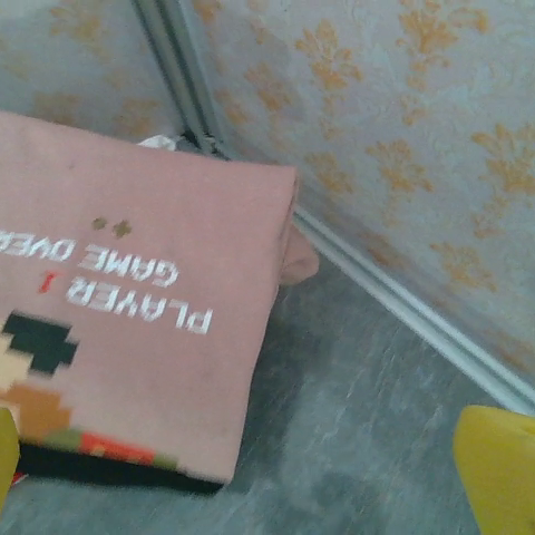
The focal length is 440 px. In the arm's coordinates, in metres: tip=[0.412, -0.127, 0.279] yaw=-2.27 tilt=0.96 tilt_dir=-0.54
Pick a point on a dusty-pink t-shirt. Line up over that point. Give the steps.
Dusty-pink t-shirt: at (101, 273)
Going straight down, the gripper lands at: (313, 476)
Offset right in the image ≈ -0.097 m
Offset up in the image ≈ 0.096 m
Image right, in the arm's axes = (cos(yaw), sin(yaw)) = (cos(-2.27), sin(-2.27)) = (-0.644, -0.765)
Image up, in the arm's axes = (-sin(yaw), cos(yaw)) = (0.765, -0.644)
Move = offset right × image right + offset up × image up = -0.097 × (-0.644, -0.765) + 0.096 × (0.765, -0.644) = (0.136, 0.012) m
Target = tip + move = (0.412, -0.127) + (0.136, 0.012) = (0.548, -0.115) m
Distance to move = √(0.136² + 0.012²) = 0.137 m
Lined up before moving (within 0.02 m)? 0.137 ≥ 0.02, so no
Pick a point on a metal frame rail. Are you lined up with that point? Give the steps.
Metal frame rail: at (397, 307)
Going straight down, the gripper lands at: (313, 476)
Offset right in the image ≈ 0.080 m
Offset up in the image ≈ 0.129 m
Image right, in the arm's axes = (cos(yaw), sin(yaw)) = (cos(-2.27), sin(-2.27)) = (-0.644, -0.765)
Image up, in the arm's axes = (-sin(yaw), cos(yaw)) = (0.765, -0.644)
Move = offset right × image right + offset up × image up = 0.080 × (-0.644, -0.765) + 0.129 × (0.765, -0.644) = (0.047, -0.144) m
Target = tip + move = (0.412, -0.127) + (0.047, -0.144) = (0.459, -0.271) m
Distance to move = √(0.047² + (-0.144)²) = 0.151 m
Lined up (within 0.02 m)? 0.151 ≥ 0.02, so no
